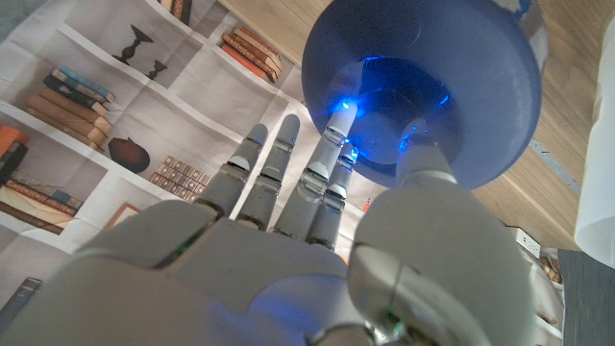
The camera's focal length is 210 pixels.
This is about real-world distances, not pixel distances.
<question>distance from the point at (105, 163) to the point at (167, 45)? Roughly is fine. Reply in plain English.</question>
<answer>Straight-line distance, the point at (105, 163) to the point at (167, 45): 0.27 m.</answer>
<question>Let me know the depth of the point at (77, 105). Roughly is fine. Use a full sentence.</question>
<answer>From the lens, the point at (77, 105) is about 0.40 m away.</answer>
<question>Checking: how far is the point at (131, 161) from my camera right now? Roughly is fine. Use a full sentence.</question>
<answer>From the viewpoint of this photo, the point at (131, 161) is 0.42 m away.</answer>
<question>Compute the norm of the vector from the point at (123, 42) to the point at (549, 162). Roughly is fine. Use a full sentence.</question>
<answer>The direct distance between the point at (123, 42) and the point at (549, 162) works out to 0.93 m.</answer>
<question>What's the as-the-crow-flies distance from the point at (77, 105) to the point at (101, 37)? Roughly is fine. Use a full sentence.</question>
<answer>The distance separating the point at (77, 105) and the point at (101, 37) is roughly 0.14 m.</answer>
<question>I want to know how far the point at (167, 45) is from the camera. Roughly is fine. Use a full sentence.</question>
<answer>Seen from the camera, the point at (167, 45) lies at a depth of 0.47 m.</answer>
<question>Work out how far the point at (123, 42) is from the camera's viewpoint. Roughly is fine. Use a full sentence.</question>
<answer>The image puts the point at (123, 42) at a depth of 0.45 m.</answer>
